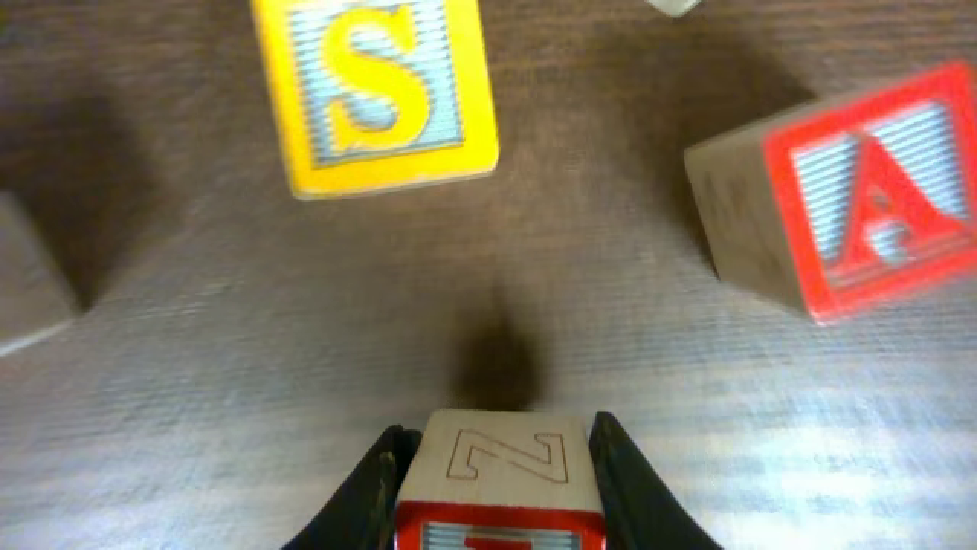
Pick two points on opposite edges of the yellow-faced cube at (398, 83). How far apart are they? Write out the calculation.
True size ≈ 3.2 cm
Opposite edges: (272, 102), (488, 70)
Size in the image = sqrt((488 - 272)^2 + (102 - 70)^2) = 218 px
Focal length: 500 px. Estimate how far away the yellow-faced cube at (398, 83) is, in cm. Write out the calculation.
Distance from the camera = focal length * true size / size in the image = 500 * 3.2 / 218 = 7.3 cm
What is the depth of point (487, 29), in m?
0.10
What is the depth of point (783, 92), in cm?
10.0
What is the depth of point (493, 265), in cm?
10.6
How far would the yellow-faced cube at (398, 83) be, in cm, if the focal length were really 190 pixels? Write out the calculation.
Distance from the camera = focal length * true size / size in the image = 190 * 3.2 / 218 = 2.8 cm
